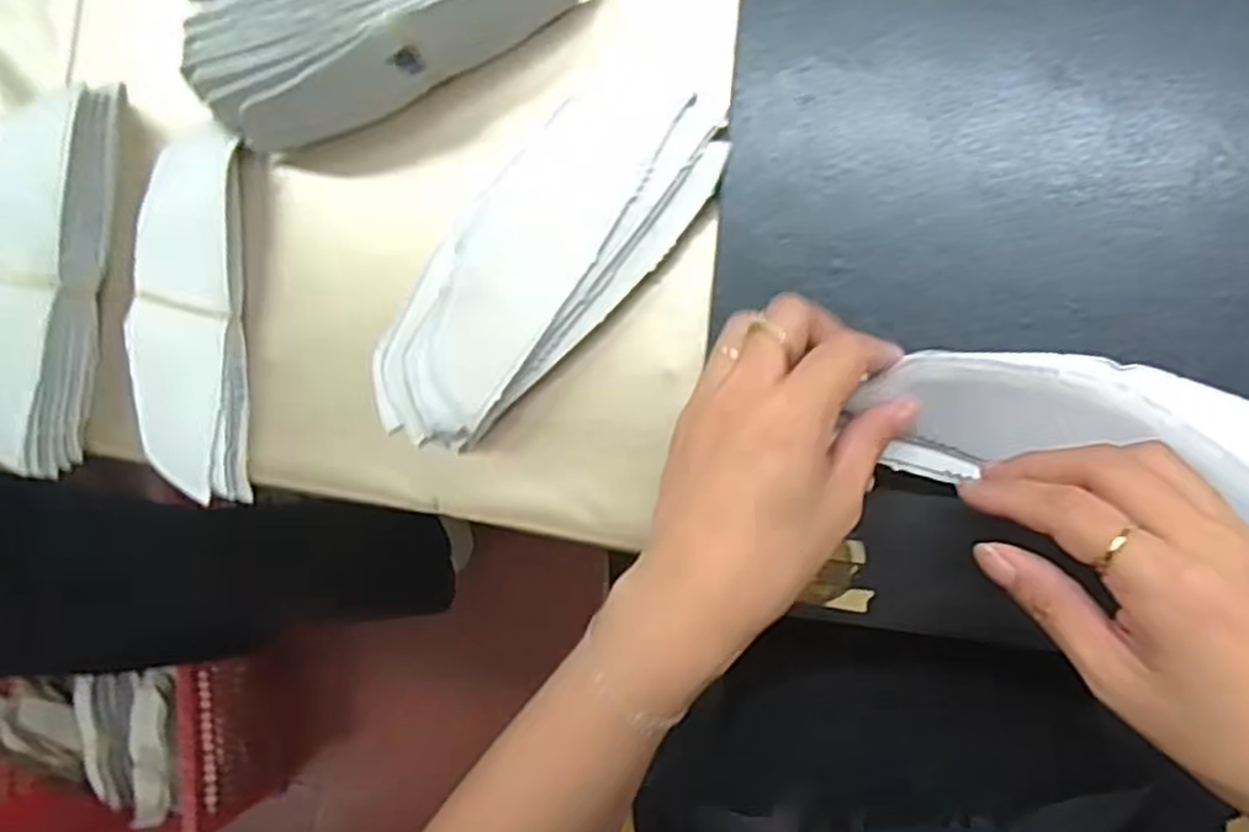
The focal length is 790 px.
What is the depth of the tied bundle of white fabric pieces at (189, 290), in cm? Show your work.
Edges: (189, 131), (203, 504)
True size ≈ 20.5 cm
Size in pixels = √((203 - 189)² + (504 - 131)²) = 373 px
Depth = focal length × true size / size in pixels = 790 × 20.5 / 373 = 43.4 cm
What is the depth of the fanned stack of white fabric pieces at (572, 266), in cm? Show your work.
Edges: (704, 96), (380, 419)
True size ≈ 23.0 cm
Size in pixels = √((704 - 380)² + (419 - 96)²) = 457 px
Depth = focal length × true size / size in pixels = 790 × 23.0 / 457 = 39.8 cm
